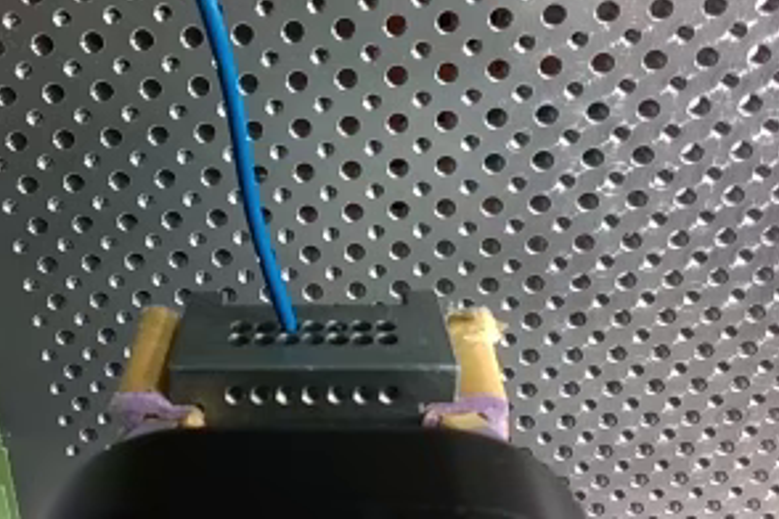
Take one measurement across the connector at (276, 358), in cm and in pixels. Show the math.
Physical size: about 4.2 cm
Edges: (168, 358), (451, 358)
Size in pixels = 451 - 168 = 283 px
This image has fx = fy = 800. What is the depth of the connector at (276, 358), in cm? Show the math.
Distance = focal length * physical size / size in pixels = 800 * 4.2 / 283 = 11.9 cm
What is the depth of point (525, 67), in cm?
31.5
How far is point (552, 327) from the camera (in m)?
0.370
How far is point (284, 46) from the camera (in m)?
0.315
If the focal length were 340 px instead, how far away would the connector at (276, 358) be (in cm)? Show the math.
Distance = focal length * physical size / size in pixels = 340 * 4.2 / 283 = 5.0 cm
